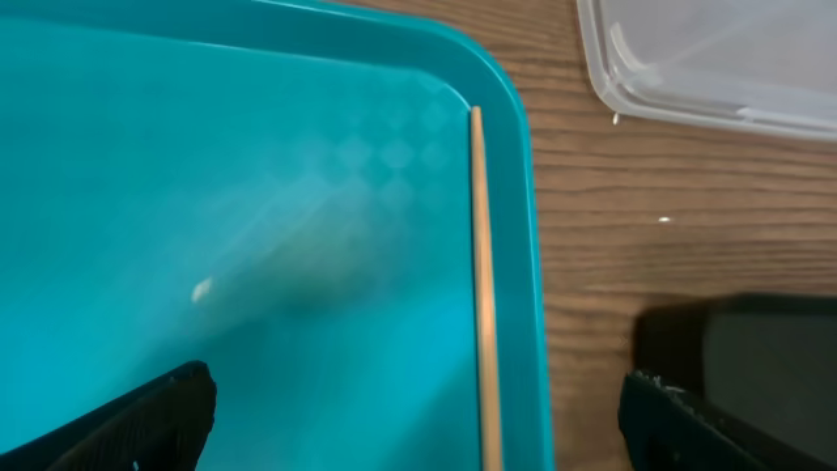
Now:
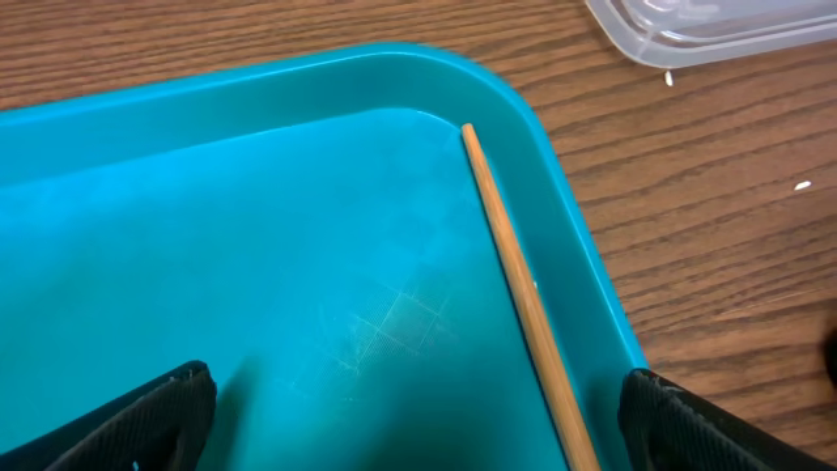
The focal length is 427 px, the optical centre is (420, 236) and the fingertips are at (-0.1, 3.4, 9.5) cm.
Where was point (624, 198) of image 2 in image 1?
[559, 193]
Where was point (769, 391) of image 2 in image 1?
[598, 337]
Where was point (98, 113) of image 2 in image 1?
out of view
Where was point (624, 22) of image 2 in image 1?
[602, 65]
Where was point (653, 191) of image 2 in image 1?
[579, 195]
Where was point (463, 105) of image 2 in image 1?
[477, 91]
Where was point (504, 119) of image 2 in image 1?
[504, 114]
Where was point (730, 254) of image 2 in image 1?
[608, 250]
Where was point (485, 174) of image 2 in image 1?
[480, 149]
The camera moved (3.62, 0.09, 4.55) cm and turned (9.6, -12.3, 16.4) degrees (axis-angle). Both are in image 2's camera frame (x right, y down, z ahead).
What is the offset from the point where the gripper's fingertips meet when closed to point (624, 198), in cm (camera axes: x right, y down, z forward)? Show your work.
Match in image 1: (559, 193)
Lens distortion: small
Without the rotation = (559, 193) rotated by (-9.6, 12.3, -16.4) degrees = (657, 209)
Parallax in x = 657 − 624 = 33 px
Pixels from centre = 657 − 420 = 237 px
Depth = (focal length × move right − pixels from centre × move ahead) ÷ parallax = (427 × 3.62 − 237 × 4.55) ÷ 33 = (1545.74 − 1078.35) ÷ 33 = 467.39 ÷ 33 = 14.2 cm
Right of the camera = (x − centre x) × depth ÷ focal length = (624 − 420) × 14.2 ÷ 427 = 6.8 cm
Down from the camera = (y − centre y) × depth ÷ focal length = (198 − 236) × 14.2 ÷ 427 = -1.3 cm
From the fingertips = (right, down, depth) − fingertips = (6.8, -1.3, 14.2) − (-0.1, 3.4, 9.5) = (6.9, -4.7, 4.7) cm
Between the fingers? no
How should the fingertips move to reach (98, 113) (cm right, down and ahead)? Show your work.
Match in image 1: out of view, so can't triangulate
Depth by eye ≈ 12.6 cm
Right of the camera = (x − centre x) × depth ÷ focal length = (98 − 420) × 12.6 ÷ 427 = -9.5 cm
Down from the camera = (y − centre y) × depth ÷ focal length = (113 − 236) × 12.6 ÷ 427 = -3.6 cm
From the fingertips = (right, down, depth) − fingertips = (-9.5, -3.6, 12.6) − (-0.1, 3.4, 9.5) = (-9.4, -7.0, 3.1) cm
Between the fingers? no
